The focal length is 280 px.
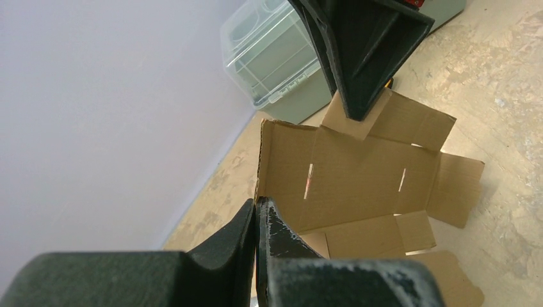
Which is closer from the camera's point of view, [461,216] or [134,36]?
[461,216]

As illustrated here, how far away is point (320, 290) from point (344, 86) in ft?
0.566

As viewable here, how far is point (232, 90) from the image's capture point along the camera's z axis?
2.383ft

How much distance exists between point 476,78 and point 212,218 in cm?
57.4

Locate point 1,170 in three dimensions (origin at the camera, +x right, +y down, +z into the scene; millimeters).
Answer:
(-526, 28, 522)

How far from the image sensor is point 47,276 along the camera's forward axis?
0.109 ft

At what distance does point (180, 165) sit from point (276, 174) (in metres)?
0.587

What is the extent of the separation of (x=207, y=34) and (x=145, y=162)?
1.109ft

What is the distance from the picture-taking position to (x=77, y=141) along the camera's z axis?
1.880 ft

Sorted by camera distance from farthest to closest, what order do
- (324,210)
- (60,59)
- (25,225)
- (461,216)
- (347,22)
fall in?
(25,225) > (60,59) > (461,216) > (324,210) > (347,22)

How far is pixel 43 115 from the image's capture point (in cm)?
53.1

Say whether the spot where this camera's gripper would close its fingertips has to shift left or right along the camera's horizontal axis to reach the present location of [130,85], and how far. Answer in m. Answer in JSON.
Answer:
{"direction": "left", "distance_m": 0.309}

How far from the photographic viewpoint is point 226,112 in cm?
73.6

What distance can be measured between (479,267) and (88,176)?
0.715 meters

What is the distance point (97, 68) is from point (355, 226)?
586 mm

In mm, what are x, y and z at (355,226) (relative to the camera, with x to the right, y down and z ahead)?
(70, 62, 241)

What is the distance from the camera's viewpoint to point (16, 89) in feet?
1.637

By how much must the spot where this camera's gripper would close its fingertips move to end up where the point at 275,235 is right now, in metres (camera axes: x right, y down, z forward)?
(0.008, 0.003, -0.054)

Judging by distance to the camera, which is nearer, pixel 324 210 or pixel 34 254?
pixel 324 210

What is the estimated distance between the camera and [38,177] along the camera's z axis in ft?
1.824

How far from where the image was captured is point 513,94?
1.221 ft

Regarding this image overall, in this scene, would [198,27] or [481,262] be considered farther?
[198,27]

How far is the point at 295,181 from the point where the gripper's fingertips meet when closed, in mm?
48

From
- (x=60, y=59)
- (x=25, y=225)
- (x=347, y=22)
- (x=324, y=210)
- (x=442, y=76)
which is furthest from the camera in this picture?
(x=25, y=225)

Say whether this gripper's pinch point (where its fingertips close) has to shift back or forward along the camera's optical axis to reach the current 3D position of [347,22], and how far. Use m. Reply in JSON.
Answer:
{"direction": "forward", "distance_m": 0.020}

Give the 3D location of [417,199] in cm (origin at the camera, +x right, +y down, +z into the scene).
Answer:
(16.4, 5.0, 31.7)

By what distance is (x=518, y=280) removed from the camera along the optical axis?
0.285 metres
